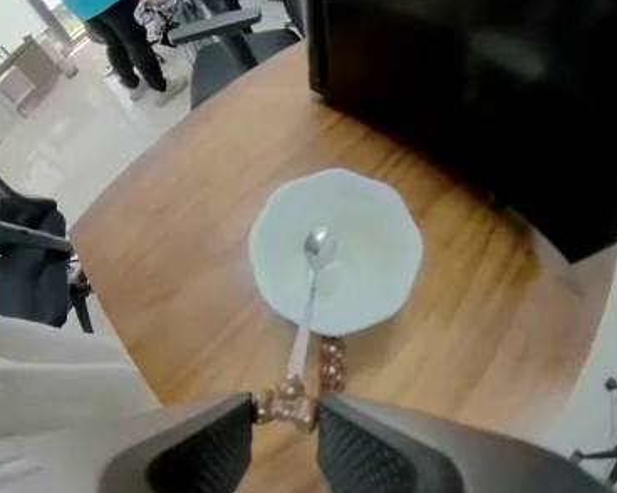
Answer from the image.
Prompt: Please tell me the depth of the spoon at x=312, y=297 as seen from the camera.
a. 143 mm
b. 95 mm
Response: a

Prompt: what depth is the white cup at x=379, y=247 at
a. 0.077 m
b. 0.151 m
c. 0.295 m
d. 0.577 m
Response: b

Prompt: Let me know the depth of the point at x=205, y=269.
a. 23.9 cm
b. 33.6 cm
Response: a

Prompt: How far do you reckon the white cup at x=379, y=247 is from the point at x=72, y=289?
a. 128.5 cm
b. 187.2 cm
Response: a

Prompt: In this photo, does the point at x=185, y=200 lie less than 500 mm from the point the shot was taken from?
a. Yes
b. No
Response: a

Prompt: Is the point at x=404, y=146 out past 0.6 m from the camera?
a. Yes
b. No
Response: b

